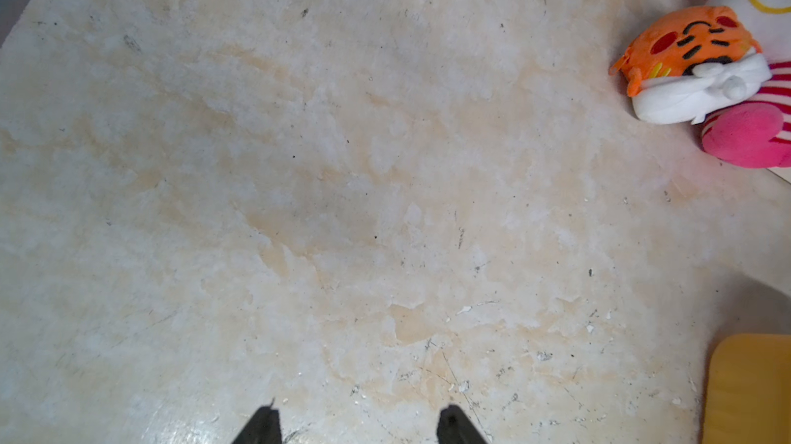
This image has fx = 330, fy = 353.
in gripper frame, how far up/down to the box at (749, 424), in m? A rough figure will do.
0.16 down
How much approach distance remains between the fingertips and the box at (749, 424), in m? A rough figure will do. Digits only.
0.11
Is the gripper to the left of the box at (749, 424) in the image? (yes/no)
yes
